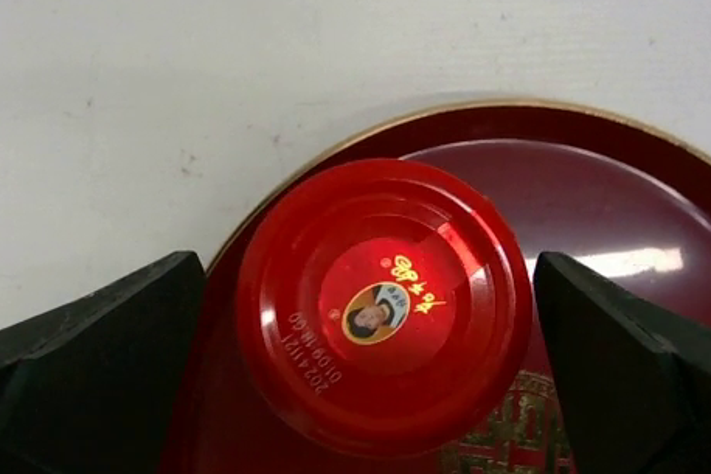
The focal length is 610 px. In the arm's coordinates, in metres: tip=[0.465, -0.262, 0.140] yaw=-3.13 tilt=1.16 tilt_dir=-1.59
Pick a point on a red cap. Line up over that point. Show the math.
Red cap: at (387, 306)
Going straight down, the gripper lands at: (365, 267)
Error right in the picture ≈ 0.004 m
Error up in the picture ≈ -0.011 m
Picture right, in the arm's axes = (cos(yaw), sin(yaw)) = (cos(-3.13), sin(-3.13)) = (-1.000, -0.012)
Picture up, in the arm's axes = (-sin(yaw), cos(yaw)) = (0.012, -1.000)
Move = error right · picture right + error up · picture up = 0.004 · (-1.000, -0.012) + (-0.011) · (0.012, -1.000) = (-0.004, 0.011) m
New position = tip + move = (0.465, -0.262) + (-0.004, 0.011) = (0.461, -0.251) m
Distance to move = √((-0.004)² + 0.011²) = 0.012 m
Lined up already (within 0.02 m)? 0.012 < 0.02, so yes
